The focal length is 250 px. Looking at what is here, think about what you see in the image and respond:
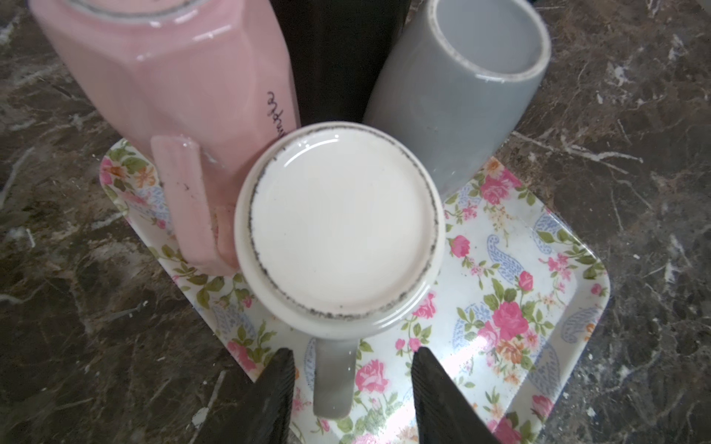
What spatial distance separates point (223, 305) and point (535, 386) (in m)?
0.202

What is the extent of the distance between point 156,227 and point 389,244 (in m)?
0.150

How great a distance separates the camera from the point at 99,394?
13.7 centimetres

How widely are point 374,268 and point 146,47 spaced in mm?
91

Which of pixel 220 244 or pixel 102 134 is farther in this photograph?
pixel 102 134

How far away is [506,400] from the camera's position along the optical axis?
0.160 metres

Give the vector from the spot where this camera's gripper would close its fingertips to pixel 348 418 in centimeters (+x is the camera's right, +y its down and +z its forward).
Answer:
(-0.1, 5.7, 5.2)

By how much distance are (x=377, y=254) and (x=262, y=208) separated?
44 millimetres

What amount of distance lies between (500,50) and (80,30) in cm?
13.8

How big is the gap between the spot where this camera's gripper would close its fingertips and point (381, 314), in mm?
26

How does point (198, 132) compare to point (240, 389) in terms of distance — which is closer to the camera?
point (198, 132)

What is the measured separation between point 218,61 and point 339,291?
0.079 meters

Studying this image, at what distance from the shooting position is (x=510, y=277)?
0.597 ft

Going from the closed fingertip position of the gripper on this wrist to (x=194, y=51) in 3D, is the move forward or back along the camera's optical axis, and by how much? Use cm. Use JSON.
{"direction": "back", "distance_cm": 2.1}

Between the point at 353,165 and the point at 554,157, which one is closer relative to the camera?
the point at 353,165

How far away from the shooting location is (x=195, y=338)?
5.89 inches

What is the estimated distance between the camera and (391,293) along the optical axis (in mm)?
87

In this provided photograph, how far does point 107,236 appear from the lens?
0.518 feet

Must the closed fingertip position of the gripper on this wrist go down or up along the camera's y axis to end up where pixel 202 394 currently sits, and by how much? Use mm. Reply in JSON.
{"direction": "down", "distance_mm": 42}

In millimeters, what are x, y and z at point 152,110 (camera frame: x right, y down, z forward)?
(-64, -34, 79)

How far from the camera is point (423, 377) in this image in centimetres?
8.1

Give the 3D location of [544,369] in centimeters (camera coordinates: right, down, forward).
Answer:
(12.6, 9.0, 16.3)

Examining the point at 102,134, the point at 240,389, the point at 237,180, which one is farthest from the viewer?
the point at 102,134

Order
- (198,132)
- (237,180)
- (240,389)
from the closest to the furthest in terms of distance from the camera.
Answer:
(198,132) → (237,180) → (240,389)

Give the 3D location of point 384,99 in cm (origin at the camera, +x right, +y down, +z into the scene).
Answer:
(1.6, -5.7, 12.4)

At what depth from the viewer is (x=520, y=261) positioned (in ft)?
0.611

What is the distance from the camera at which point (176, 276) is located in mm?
142
